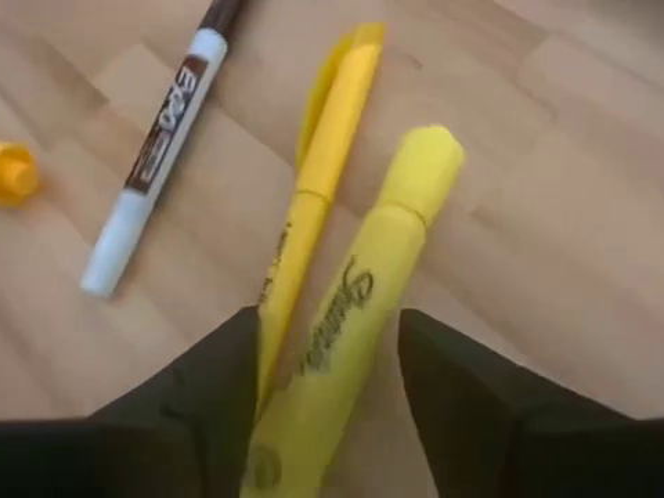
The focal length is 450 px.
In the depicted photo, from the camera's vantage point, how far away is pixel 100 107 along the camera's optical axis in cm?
13.9

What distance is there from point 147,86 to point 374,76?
74 millimetres

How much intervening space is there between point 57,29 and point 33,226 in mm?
76

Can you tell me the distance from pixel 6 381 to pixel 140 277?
1.71 inches

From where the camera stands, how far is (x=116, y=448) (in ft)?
0.107

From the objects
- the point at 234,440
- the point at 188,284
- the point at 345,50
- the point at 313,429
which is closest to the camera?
the point at 234,440

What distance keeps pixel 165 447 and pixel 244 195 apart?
3.76 inches

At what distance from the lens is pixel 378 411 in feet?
0.369

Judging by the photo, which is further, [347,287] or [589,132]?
[589,132]

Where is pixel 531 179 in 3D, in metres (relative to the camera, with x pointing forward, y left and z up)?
(0.135, -0.057, 0.020)

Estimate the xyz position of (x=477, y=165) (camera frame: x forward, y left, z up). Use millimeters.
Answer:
(136, -43, 25)

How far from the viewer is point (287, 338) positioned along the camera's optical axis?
0.117 m

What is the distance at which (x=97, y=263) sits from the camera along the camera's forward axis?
4.63 inches

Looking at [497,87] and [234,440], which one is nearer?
[234,440]

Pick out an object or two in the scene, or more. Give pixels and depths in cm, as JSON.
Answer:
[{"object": "yellow marker", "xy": [371, 278], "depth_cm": 10.7}]

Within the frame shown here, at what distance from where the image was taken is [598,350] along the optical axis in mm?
119

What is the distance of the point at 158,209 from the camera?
12.8cm

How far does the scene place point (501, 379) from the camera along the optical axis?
0.239ft
